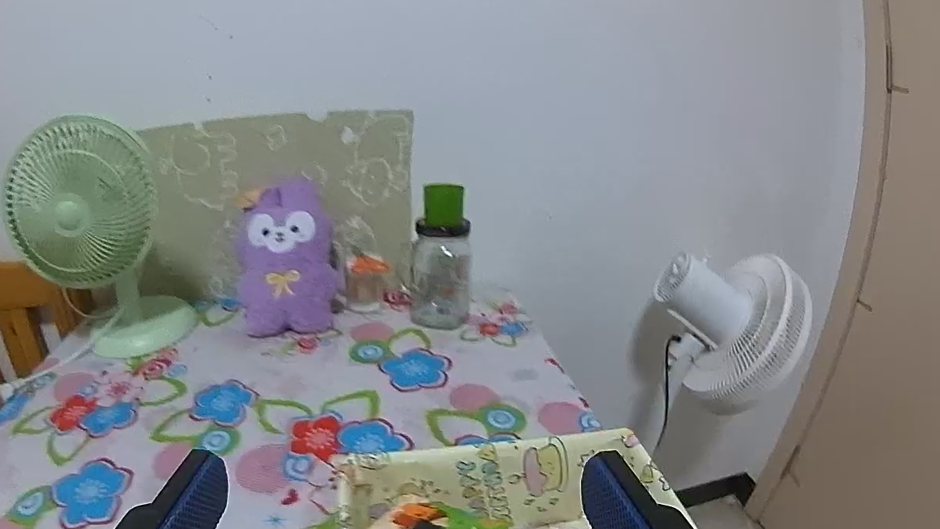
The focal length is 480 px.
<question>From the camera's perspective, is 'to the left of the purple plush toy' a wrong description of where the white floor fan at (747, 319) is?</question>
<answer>yes</answer>
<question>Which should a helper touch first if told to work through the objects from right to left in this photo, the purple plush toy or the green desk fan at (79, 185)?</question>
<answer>the purple plush toy</answer>
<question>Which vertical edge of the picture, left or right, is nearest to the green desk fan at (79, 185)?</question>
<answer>left</answer>
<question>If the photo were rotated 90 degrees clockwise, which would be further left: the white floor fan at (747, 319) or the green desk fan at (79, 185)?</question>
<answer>the white floor fan</answer>
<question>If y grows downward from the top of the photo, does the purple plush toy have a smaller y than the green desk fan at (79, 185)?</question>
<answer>no</answer>
